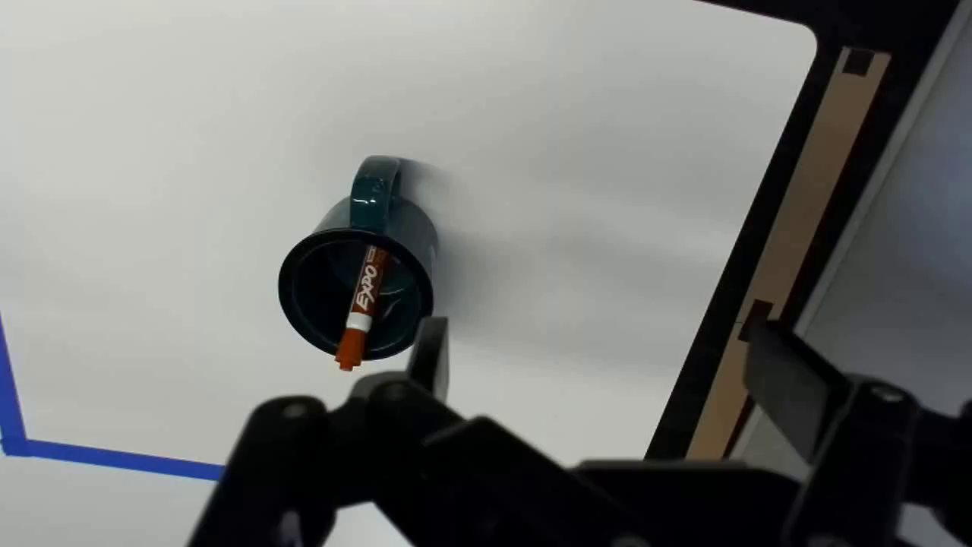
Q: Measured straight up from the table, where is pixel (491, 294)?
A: It's 0.00 meters up.
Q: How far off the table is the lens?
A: The camera is at 0.42 meters.
